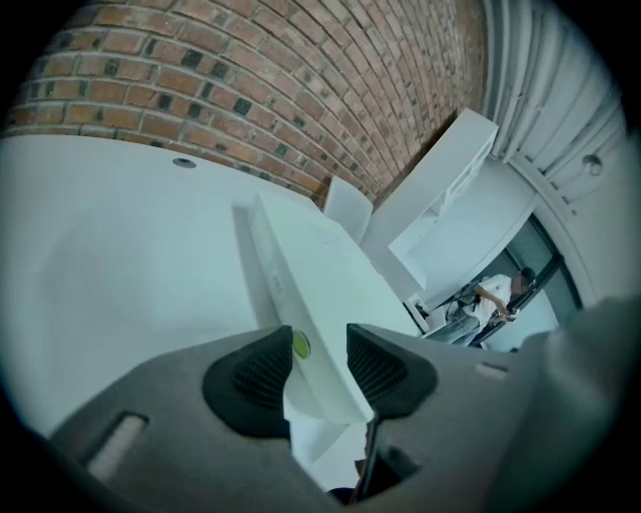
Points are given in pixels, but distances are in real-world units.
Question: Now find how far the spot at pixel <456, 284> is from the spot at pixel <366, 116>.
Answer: 2.097 m

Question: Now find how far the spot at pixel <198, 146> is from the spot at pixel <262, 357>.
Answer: 0.521 m

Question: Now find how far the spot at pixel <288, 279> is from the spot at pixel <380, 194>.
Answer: 1.069 m

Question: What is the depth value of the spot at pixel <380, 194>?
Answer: 1.008 m

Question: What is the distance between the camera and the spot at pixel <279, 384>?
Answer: 0.093 m

